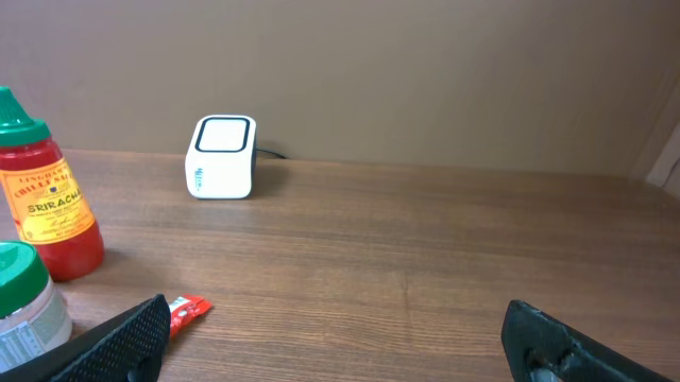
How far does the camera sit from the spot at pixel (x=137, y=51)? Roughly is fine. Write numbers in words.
fifty-six centimetres
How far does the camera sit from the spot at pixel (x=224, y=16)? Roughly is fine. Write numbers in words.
fifty-three centimetres
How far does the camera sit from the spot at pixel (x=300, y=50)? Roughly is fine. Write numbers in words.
fifty-five centimetres
